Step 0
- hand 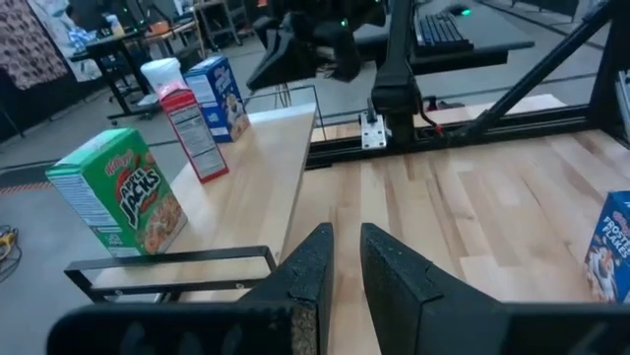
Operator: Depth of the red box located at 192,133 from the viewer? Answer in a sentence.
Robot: That's 402 millimetres.
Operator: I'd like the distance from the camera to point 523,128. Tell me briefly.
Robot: Depth: 613 millimetres.
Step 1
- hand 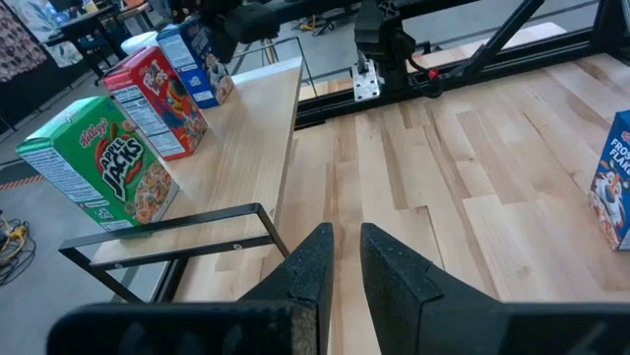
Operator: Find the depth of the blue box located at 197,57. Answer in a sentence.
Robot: It's about 460 millimetres away.
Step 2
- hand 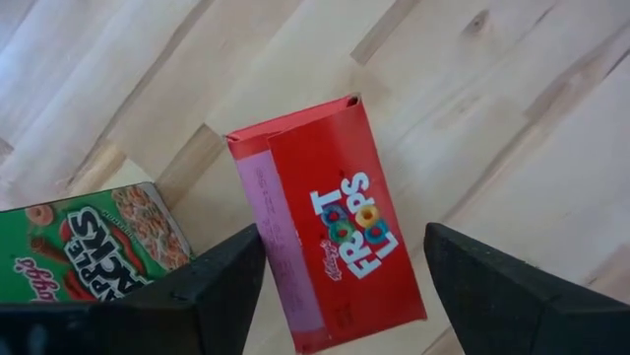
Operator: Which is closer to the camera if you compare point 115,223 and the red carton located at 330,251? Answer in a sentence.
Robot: Pretty sure it's the red carton located at 330,251.
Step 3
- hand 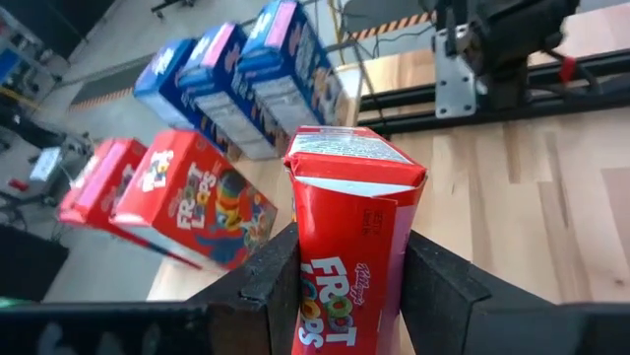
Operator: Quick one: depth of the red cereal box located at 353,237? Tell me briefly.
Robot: Estimated at 80 millimetres.
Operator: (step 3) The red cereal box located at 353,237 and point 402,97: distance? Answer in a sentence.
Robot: It's about 452 millimetres.
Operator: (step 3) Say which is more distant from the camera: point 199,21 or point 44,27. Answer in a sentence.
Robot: Point 44,27 is the more distant one.
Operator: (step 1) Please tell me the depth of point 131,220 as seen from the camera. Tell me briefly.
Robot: Depth: 296 millimetres.
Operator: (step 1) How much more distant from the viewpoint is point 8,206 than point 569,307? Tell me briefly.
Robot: Looks like 2743 millimetres.
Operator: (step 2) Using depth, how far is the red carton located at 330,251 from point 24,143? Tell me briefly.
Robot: Somewhere around 247 millimetres.
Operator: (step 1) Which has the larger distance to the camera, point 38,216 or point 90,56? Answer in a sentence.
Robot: That's point 90,56.
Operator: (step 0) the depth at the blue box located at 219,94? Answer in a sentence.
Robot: I'd estimate 494 millimetres.
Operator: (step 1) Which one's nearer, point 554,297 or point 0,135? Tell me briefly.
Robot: Point 554,297, I think.
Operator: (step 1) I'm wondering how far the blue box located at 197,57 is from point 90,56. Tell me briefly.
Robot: Roughly 4082 millimetres in a straight line.
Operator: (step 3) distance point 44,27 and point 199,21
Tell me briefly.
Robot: Roughly 2394 millimetres in a straight line.
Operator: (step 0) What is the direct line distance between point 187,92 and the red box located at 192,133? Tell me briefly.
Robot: 50 millimetres or so.
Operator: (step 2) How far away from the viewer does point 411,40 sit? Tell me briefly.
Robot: Roughly 203 millimetres.
